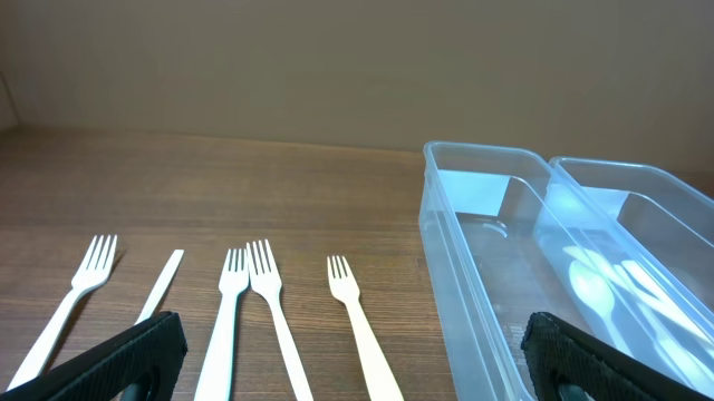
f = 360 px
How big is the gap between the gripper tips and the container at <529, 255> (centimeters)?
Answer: Approximately 36.7 cm.
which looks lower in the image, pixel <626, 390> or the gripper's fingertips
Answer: Pixel <626, 390>.
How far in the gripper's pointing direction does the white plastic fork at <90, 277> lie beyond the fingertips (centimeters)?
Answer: Approximately 18.9 cm.
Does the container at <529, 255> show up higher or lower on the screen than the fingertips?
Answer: Higher.
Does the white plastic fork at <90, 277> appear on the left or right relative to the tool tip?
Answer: Left.
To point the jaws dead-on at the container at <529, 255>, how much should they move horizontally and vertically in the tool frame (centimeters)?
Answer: Right 19.3 cm, then down 16.1 cm.
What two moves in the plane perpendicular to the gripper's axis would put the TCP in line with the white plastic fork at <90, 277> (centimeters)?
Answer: Left 24.0 cm, then down 13.2 cm.
